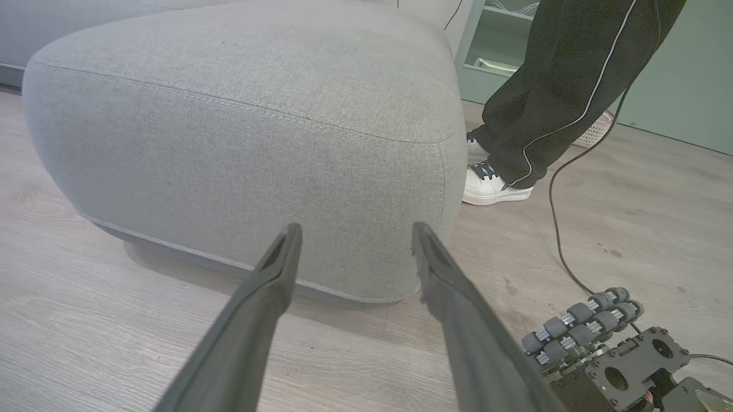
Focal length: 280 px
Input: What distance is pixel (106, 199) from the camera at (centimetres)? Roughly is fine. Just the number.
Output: 35
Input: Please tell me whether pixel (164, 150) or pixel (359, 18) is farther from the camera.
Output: pixel (359, 18)
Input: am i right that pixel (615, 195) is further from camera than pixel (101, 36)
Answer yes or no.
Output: Yes
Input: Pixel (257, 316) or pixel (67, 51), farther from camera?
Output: pixel (67, 51)
